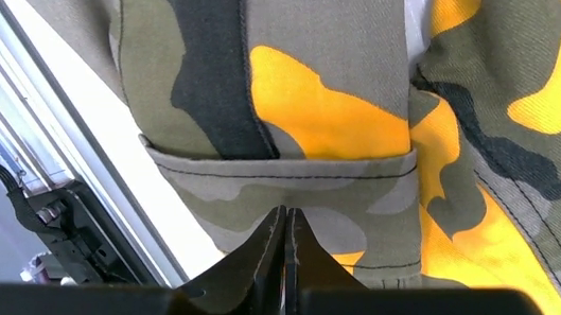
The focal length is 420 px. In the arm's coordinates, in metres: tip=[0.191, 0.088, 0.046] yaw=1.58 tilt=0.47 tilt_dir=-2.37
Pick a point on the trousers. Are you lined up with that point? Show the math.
Trousers: at (314, 187)
Where the gripper would land: (293, 206)
Error right in the picture ≈ 0.008 m
Error up in the picture ≈ 0.010 m
Picture right, in the arm's axes = (cos(yaw), sin(yaw)) = (cos(1.58), sin(1.58)) = (-0.009, 1.000)
Picture up, in the arm's axes = (-sin(yaw), cos(yaw)) = (-1.000, -0.009)
Move = error right × picture right + error up × picture up = 0.008 × (-0.009, 1.000) + 0.010 × (-1.000, -0.009) = (-0.010, 0.008) m
Target = tip + move = (0.191, 0.088) + (-0.010, 0.008) = (0.181, 0.096) m
Distance to move = √((-0.010)² + 0.008²) = 0.013 m
Lined up (within 0.02 m)? 0.013 < 0.02, so yes
